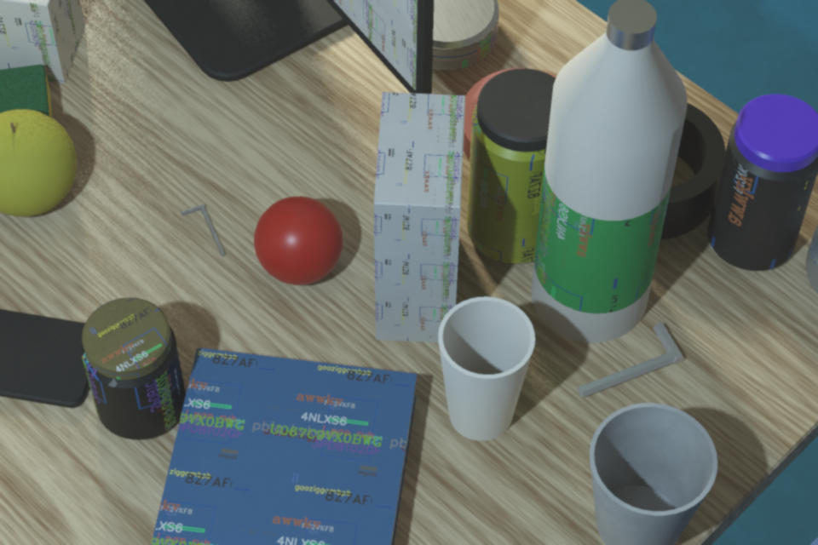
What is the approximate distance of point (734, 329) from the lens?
1400mm

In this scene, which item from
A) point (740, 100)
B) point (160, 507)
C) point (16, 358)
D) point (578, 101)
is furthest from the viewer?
point (740, 100)

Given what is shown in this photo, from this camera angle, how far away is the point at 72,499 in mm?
1317

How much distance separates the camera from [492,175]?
1.35 meters

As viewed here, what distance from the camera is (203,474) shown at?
129.2 centimetres

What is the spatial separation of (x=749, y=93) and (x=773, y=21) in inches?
5.42

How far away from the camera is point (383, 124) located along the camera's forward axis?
4.229 ft

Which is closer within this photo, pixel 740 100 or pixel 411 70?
pixel 411 70

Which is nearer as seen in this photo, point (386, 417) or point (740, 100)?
point (386, 417)

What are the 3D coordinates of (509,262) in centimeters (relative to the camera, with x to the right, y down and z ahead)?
(7.6, -0.7, 142.5)

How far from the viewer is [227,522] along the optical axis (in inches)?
50.05

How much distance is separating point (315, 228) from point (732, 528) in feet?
3.18

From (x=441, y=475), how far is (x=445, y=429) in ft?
0.12

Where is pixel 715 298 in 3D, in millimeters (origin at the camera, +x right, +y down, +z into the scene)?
(231, 20, 1416)

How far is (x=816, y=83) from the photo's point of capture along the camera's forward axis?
2.55 metres

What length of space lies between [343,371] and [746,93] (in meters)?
1.34

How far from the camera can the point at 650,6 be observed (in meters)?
1.17
